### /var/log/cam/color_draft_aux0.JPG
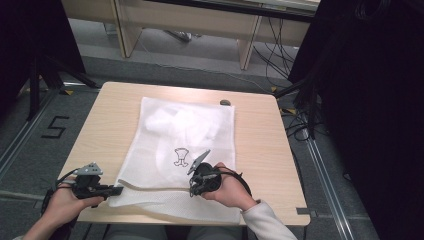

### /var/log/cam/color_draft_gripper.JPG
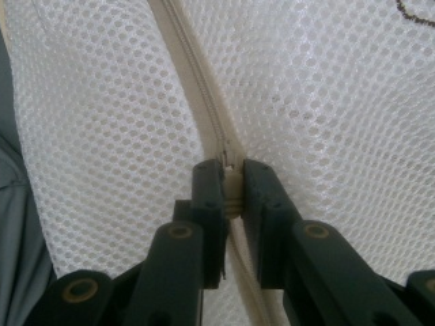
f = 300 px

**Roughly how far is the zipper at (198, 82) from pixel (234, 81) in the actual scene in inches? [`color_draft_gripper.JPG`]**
0.5 inches.

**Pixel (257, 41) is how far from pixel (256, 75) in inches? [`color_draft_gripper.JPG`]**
0.4 inches.

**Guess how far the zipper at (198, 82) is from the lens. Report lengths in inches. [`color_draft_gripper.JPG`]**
3.9 inches.

